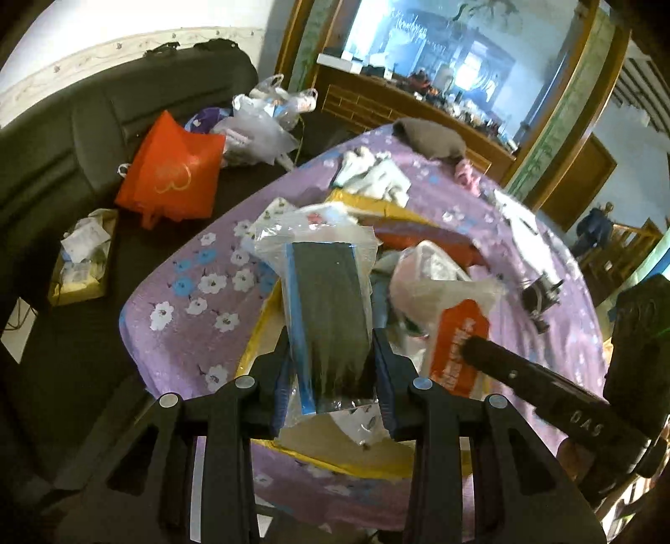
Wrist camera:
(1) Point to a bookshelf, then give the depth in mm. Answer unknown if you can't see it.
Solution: unknown
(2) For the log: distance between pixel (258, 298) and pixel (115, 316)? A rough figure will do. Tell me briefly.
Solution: Going straight from pixel (258, 298) to pixel (115, 316) covers 501 mm.
